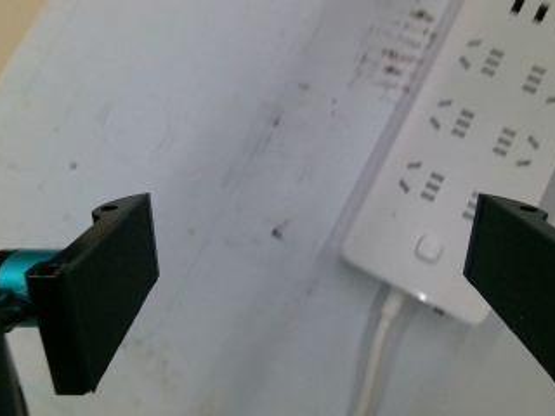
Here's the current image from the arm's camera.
(1) Which is closest to the camera between the spot at pixel (457, 214) and the spot at pixel (163, 91)?
[A] the spot at pixel (163, 91)
[B] the spot at pixel (457, 214)
Solution: B
(2) What's the distance from my viewpoint to the power strip at (483, 122)?
[A] 21.7 centimeters
[B] 14.0 centimeters
[C] 9.0 centimeters
[D] 33.7 centimeters
Solution: A
(3) Checking: how far is the spot at pixel (394, 160) from my camera right now?
[A] 11.0 centimeters
[B] 21.9 centimeters
Solution: B
(4) How far does the spot at pixel (229, 191) lie from the point of view of this shot?
[A] 79.4 centimeters
[B] 14.4 centimeters
[C] 25.4 centimeters
[D] 44.9 centimeters
Solution: C
(5) Give me the depth of the spot at pixel (477, 143).
[A] 21.6 centimeters
[B] 12.3 centimeters
Solution: A
